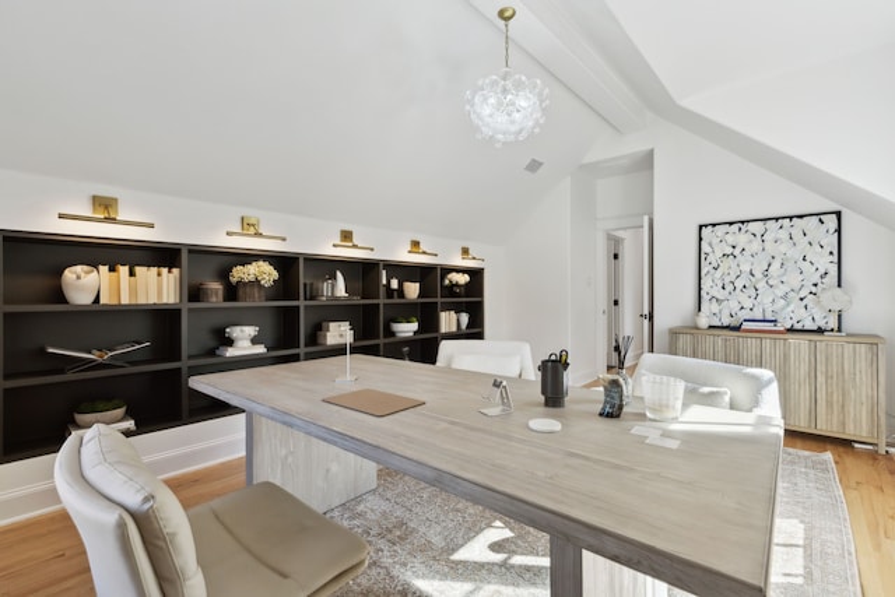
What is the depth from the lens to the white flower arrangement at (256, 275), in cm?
311.3
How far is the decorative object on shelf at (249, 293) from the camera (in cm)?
312.1
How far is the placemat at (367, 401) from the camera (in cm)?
152.7
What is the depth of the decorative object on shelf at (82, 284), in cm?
237.3
